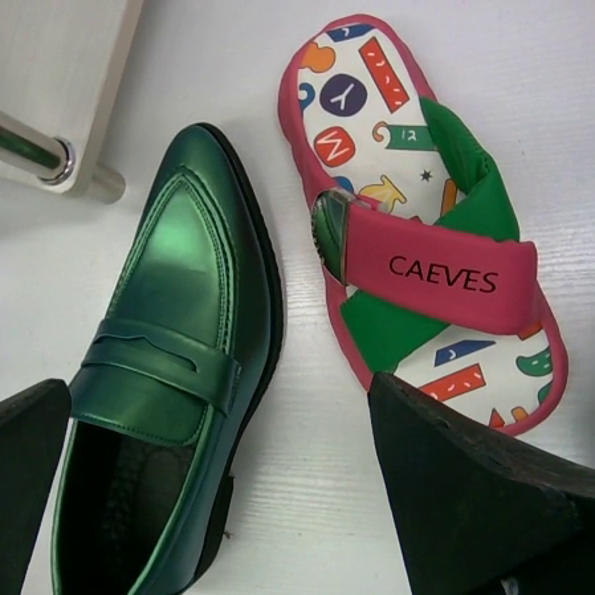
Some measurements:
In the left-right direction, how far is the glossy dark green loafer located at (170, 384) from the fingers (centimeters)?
left: 3.0
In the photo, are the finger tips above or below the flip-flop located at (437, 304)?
below
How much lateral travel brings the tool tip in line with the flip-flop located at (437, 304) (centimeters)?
right: 9.8
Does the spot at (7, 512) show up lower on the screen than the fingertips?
yes
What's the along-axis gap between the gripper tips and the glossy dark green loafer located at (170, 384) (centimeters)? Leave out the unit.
7.5
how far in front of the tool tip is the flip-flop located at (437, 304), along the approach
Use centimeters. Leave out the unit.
7.8
